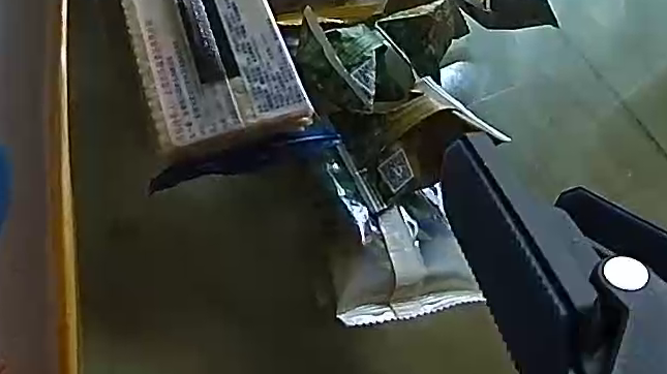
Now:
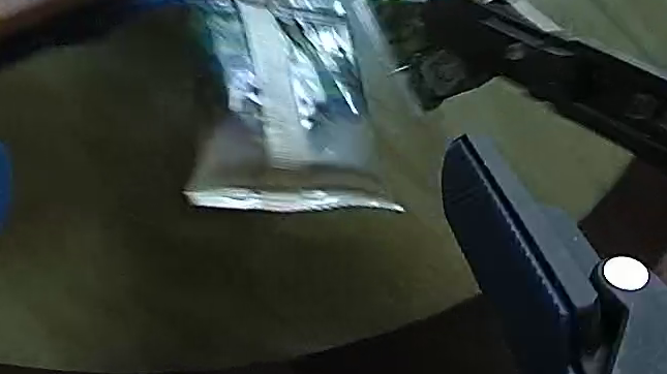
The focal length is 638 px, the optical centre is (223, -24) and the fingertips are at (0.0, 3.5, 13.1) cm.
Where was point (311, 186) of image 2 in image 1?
[424, 293]
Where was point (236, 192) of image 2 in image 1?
[374, 309]
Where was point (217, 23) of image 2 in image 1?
[350, 160]
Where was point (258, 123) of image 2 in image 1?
[383, 251]
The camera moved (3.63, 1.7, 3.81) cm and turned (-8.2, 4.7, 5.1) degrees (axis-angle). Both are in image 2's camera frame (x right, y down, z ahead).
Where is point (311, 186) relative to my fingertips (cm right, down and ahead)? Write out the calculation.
In image 1: (424, 293)
Lens distortion: too large to triangulate
Estimated depth ≈ 17.8 cm
Right of the camera ≈ 2.6 cm
Down from the camera ≈ 6.1 cm
From the fingertips = (right, down, depth) - fingertips = (2.6, 6.1, 17.8) - (0.0, 3.5, 13.1) = (2.6, 2.6, 4.7) cm
Between the fingers? no
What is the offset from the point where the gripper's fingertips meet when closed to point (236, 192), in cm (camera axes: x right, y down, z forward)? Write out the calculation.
In image 1: (374, 309)
Lens distortion: too large to triangulate
Estimated depth ≈ 17.2 cm
Right of the camera ≈ 0.4 cm
Down from the camera ≈ 6.1 cm
From the fingertips = (right, down, depth) - fingertips = (0.4, 6.1, 17.2) - (0.0, 3.5, 13.1) = (0.4, 2.6, 4.1) cm
Between the fingers? no
